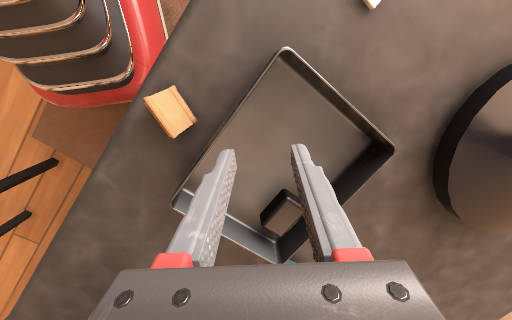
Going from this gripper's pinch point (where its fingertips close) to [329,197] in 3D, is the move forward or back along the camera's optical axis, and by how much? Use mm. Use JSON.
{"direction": "back", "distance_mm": 68}

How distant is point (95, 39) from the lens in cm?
56.0

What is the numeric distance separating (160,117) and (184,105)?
4.3 centimetres

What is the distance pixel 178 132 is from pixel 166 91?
0.049 m

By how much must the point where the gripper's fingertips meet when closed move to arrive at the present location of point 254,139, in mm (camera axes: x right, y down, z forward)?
(-7, -24, 114)

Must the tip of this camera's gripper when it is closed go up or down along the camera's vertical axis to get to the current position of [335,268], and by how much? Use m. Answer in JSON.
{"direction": "down", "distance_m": 0.031}

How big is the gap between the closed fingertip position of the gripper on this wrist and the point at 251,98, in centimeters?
12.0

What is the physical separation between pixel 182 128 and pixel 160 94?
42 millimetres

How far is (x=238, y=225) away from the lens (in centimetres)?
31.8

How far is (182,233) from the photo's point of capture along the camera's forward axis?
88 millimetres

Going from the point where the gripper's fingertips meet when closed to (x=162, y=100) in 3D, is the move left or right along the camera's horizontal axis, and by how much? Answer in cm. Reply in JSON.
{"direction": "left", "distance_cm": 10.8}

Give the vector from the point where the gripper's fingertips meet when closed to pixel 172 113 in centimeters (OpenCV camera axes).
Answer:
(-9.9, -5.0, 7.4)

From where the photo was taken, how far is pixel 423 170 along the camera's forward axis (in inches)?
12.69

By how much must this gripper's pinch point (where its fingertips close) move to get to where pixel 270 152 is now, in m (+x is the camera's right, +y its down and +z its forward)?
(0.014, -0.007, 0.123)

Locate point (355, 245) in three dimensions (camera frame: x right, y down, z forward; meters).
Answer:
(0.035, 0.030, 0.075)

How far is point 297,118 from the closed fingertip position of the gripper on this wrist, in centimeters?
12.9

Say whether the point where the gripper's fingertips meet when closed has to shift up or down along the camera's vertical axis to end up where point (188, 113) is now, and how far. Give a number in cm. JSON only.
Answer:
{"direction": "up", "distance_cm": 5.3}

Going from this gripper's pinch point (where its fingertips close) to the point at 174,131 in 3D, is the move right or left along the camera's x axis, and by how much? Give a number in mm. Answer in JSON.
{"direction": "left", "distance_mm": 95}

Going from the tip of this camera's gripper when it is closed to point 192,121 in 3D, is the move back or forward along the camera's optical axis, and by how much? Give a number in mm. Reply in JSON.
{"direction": "forward", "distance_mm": 94}

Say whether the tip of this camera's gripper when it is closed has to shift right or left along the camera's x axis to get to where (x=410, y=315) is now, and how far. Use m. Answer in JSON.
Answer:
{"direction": "right", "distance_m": 0.027}
